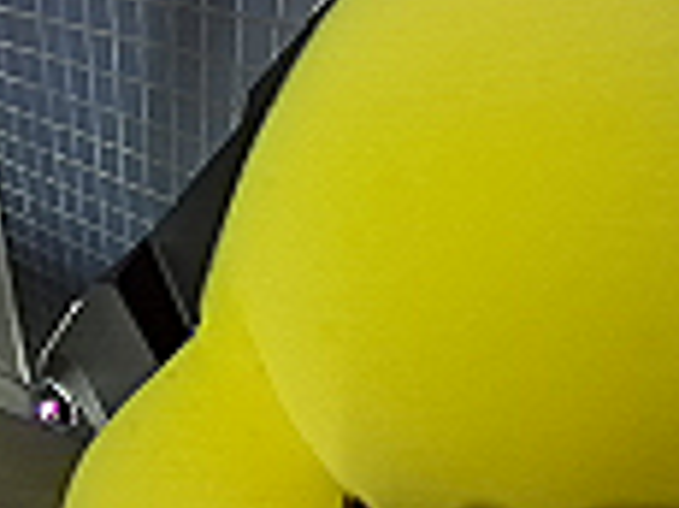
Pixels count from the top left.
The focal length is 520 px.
the point at (8,32) minus the point at (203,32) depth (millimetres) = 208
farther from lens, the point at (50,168) or the point at (250,50) = point at (50,168)
camera range to the point at (121,392) (millimetres) = 438
sensor-to-point at (26,286) distance (millimetres) = 1065
the point at (44,186) observed depth (millimetres) = 895
